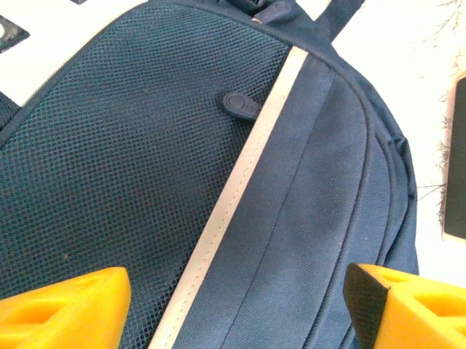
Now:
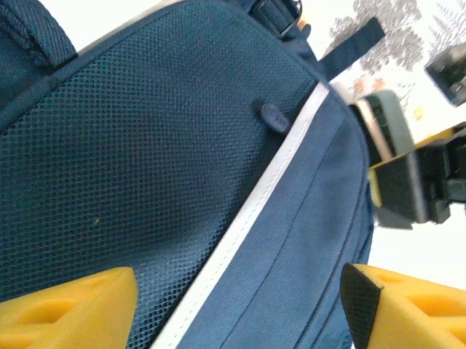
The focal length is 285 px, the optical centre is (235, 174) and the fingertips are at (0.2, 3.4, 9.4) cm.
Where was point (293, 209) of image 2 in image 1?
[276, 200]
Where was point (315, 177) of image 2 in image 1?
[302, 158]
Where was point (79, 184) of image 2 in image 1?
[42, 226]
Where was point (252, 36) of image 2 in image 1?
[206, 22]
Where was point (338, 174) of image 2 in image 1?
[333, 148]
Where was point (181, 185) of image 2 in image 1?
[149, 196]
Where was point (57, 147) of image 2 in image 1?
[16, 199]
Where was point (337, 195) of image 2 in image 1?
[333, 173]
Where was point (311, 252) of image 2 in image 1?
[304, 248]
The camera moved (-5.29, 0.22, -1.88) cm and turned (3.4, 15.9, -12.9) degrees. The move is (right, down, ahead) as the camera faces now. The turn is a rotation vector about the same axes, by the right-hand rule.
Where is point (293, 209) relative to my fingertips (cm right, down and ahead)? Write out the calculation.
Match in image 1: (276, 200)
Lens distortion: small
Corrected for the turn = (276, 200) rotated by (-3.4, -15.9, 12.9) degrees = (188, 217)
Shift in x = 188 − 293 = -105 px
Pixels from centre = 188 − 235 = -47 px
Depth = (focal length × move right − pixels from centre × move ahead) / shift = (285 × (-5.29) − (-47) × (-1.88)) / (-105) = (-1507.65 − 88.36) / (-105) = -1596.01 / (-105) = 15.2 cm
Right of the camera = (x − centre x) × depth / focal length = (293 − 235) × 15.2 / 285 = 3.1 cm
Down from the camera = (y − centre y) × depth / focal length = (209 − 174) × 15.2 / 285 = 1.9 cm
Offset = (right, down, depth) − fingertips = (3.1, 1.9, 15.2) − (0.2, 3.4, 9.4) = (2.9, -1.5, 5.8) cm
If I closed now, would that point be between the fingertips? no
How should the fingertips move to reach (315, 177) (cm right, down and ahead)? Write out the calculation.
Match in image 1: (302, 158)
Lens distortion: small
Corrected for the turn = (302, 158) rotated by (-3.4, -15.9, 12.9) degrees = (222, 181)
Shift in x = 222 − 315 = -93 px
Pixels from centre = 222 − 235 = -13 px
Depth = (focal length × move right − pixels from centre × move ahead) / shift = (285 × (-5.29) − (-13) × (-1.88)) / (-93) = (-1507.65 − 24.44) / (-93) = -1532.09 / (-93) = 16.5 cm
Right of the camera = (x − centre x) × depth / focal length = (315 − 235) × 16.5 / 285 = 4.6 cm
Down from the camera = (y − centre y) × depth / focal length = (177 − 174) × 16.5 / 285 = 0.2 cm
Offset = (right, down, depth) − fingertips = (4.6, 0.2, 16.5) − (0.2, 3.4, 9.4) = (4.4, -3.2, 7.1) cm
If I closed now, would that point be between the fingertips? no
